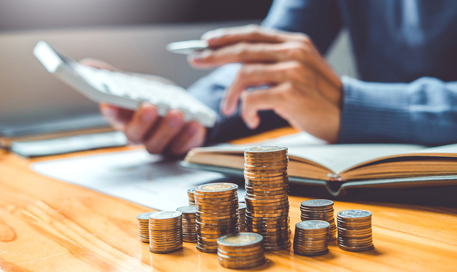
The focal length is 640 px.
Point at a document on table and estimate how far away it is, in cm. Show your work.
Pixel: (132, 178)
Edge pixels: (31, 165), (243, 190)
Size in pixels = sqrt((243 - 31)^2 + (190 - 165)^2) = 213 px
Physical size ≈ 19.0 cm
Depth = focal length * physical size / size in pixels = 640 * 19.0 / 213 = 57.1 cm
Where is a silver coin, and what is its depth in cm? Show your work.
Pixel: (240, 239)
Edge pixels: (217, 241), (263, 237)
Size in pixels = sqrt((263 - 217)^2 + (241 - 237)^2) = 46 px
Physical size ≈ 2.7 cm
Depth = focal length * physical size / size in pixels = 640 * 2.7 / 46 = 37.6 cm
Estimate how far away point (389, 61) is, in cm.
79.2
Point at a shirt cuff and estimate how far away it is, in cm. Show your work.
Pixel: (374, 112)
Edge pixels: (342, 105), (409, 120)
Size in pixels = sqrt((409 - 342)^2 + (120 - 105)^2) = 69 px
Physical size ≈ 6.3 cm
Depth = focal length * physical size / size in pixels = 640 * 6.3 / 69 = 58.4 cm
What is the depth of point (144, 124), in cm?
64.3
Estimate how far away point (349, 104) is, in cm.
59.2
